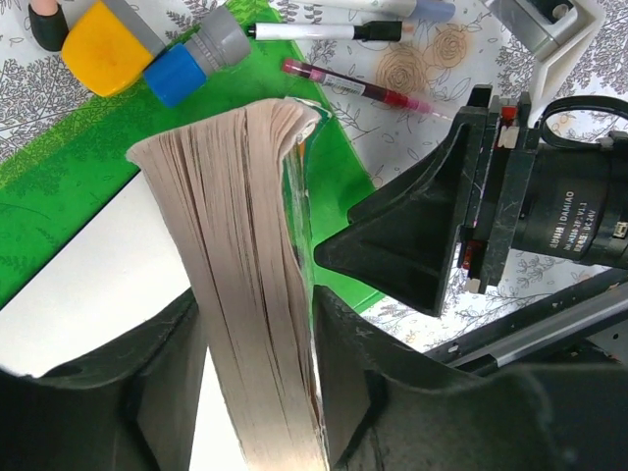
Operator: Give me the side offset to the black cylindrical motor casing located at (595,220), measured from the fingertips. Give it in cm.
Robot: right 15.5 cm
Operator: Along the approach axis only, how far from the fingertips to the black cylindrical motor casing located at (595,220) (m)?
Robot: roughly 0.051 m
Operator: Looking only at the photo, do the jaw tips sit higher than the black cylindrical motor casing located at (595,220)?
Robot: no
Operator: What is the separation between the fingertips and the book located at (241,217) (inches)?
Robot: roughly 1.5 in
